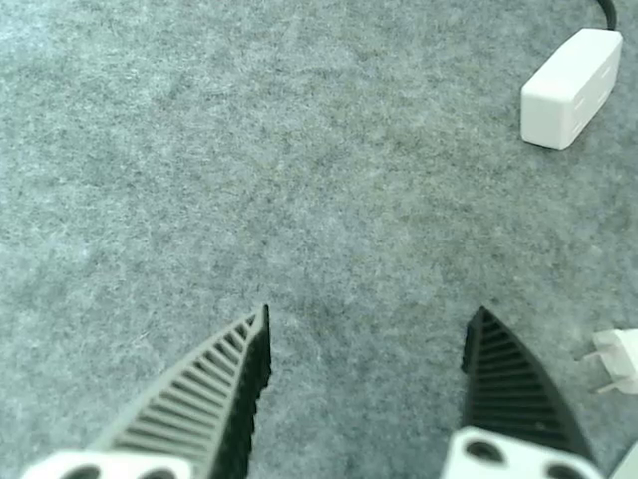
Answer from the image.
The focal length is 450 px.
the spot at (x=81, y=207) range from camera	16.5 cm
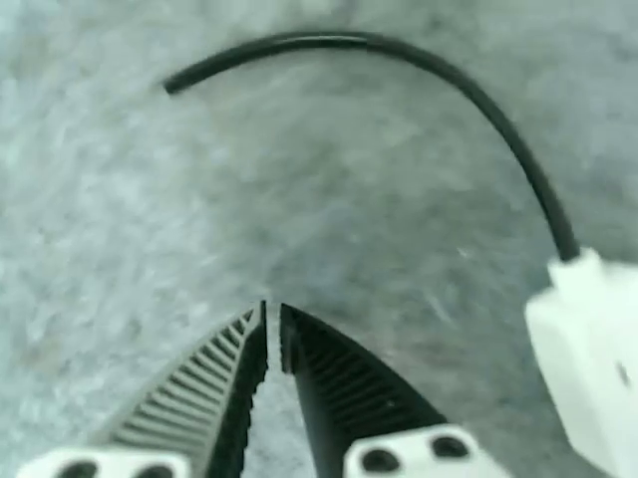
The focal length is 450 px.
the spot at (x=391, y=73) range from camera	10.8 cm
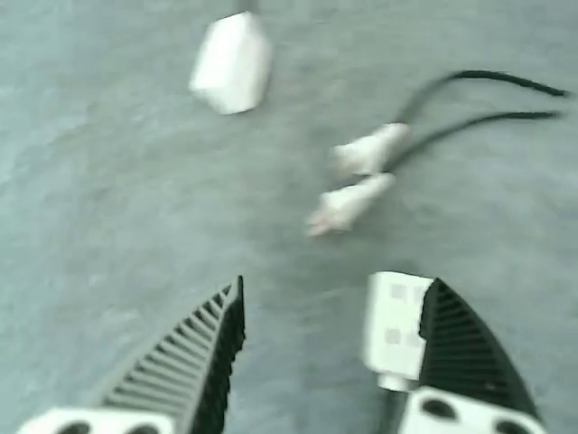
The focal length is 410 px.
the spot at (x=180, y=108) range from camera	23.1 cm
